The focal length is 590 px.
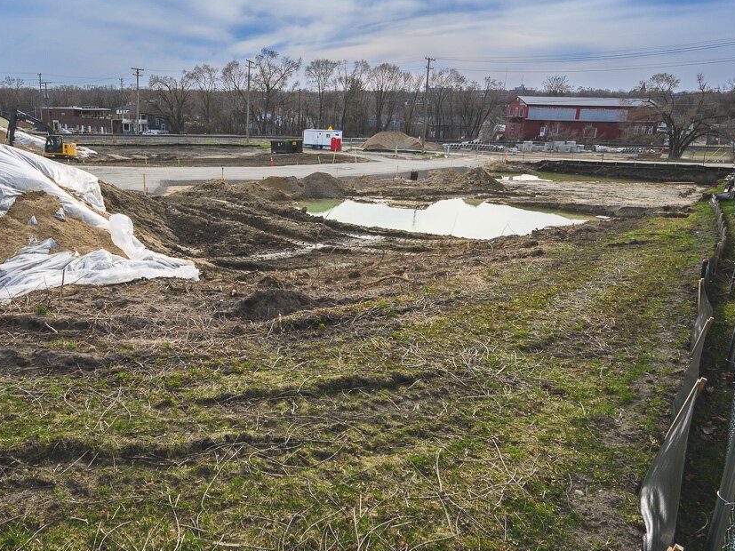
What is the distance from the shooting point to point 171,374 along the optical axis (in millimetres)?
5380

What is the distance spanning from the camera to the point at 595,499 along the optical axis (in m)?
4.18

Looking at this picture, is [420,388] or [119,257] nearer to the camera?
[420,388]

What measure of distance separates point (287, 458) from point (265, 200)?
1691cm

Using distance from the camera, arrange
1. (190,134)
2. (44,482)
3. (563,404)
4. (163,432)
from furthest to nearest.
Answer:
(190,134), (563,404), (163,432), (44,482)

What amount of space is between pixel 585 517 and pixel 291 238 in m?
11.6

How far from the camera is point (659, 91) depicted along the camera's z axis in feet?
223

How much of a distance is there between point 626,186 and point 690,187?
2891 millimetres

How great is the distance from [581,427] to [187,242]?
1027 centimetres

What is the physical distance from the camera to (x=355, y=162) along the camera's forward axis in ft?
141

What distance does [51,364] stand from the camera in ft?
17.6

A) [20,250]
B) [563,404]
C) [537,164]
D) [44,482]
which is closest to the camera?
[44,482]

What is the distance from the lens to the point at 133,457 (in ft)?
13.1

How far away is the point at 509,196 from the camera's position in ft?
88.2

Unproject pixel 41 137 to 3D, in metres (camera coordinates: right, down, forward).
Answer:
(-23.77, -10.09, 38.48)

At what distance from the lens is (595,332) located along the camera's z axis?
7.35 meters

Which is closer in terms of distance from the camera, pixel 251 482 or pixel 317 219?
pixel 251 482

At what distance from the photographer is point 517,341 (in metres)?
6.84

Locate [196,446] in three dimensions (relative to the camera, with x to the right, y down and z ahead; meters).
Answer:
(-1.28, 1.26, 4.20)

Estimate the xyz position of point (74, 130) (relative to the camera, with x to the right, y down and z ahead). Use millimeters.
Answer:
(-39179, -19446, 71278)

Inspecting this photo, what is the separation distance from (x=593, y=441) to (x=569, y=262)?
23.6 ft

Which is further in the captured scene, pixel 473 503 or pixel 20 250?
pixel 20 250

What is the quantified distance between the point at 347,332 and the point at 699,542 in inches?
147
